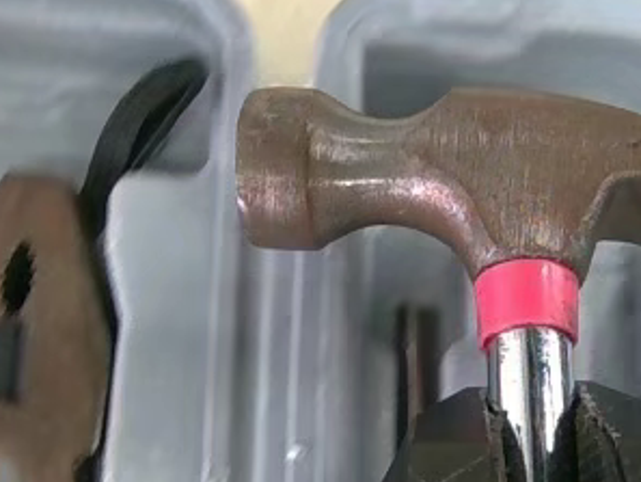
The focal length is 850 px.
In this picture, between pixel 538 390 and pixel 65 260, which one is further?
pixel 65 260

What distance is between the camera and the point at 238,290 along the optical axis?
123 mm

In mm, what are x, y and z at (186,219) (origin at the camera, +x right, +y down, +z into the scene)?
(-19, -3, 128)

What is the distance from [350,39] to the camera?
13.1 centimetres

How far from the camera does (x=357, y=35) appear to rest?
0.131m

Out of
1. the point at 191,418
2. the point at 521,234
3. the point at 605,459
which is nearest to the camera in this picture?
the point at 605,459

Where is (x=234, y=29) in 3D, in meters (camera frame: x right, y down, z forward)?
(-0.012, -0.031, 0.132)

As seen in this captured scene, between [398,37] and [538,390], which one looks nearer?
[538,390]

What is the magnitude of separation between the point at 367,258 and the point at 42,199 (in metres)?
0.047

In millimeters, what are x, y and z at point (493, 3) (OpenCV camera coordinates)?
(26, -36, 131)

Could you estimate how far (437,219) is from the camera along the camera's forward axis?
10.5 cm

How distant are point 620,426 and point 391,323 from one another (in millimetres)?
52

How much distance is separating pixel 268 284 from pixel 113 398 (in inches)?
1.06

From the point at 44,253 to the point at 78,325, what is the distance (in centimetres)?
1.1

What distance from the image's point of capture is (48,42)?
0.139 metres

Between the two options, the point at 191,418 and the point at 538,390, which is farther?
the point at 191,418

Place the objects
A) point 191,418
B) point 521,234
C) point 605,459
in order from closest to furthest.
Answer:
point 605,459 → point 521,234 → point 191,418

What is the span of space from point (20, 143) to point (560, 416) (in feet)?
0.302

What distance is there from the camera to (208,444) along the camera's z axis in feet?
0.385

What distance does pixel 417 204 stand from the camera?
0.347 ft

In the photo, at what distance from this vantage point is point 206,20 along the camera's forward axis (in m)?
0.133

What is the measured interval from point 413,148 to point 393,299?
2.8cm

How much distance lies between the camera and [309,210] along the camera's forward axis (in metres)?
0.109
